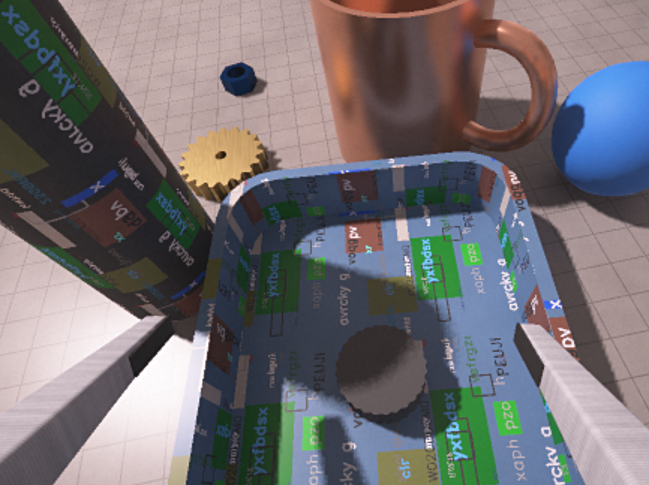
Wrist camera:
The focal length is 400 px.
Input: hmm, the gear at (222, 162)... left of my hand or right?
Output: left
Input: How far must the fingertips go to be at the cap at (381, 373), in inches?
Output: 1.3 inches
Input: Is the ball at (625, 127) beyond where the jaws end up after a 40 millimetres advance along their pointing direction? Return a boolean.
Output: true
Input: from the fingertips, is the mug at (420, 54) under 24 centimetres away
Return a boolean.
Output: true
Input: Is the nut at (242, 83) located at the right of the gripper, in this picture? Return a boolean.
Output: false
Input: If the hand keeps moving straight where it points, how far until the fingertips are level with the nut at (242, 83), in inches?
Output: 7.2 inches
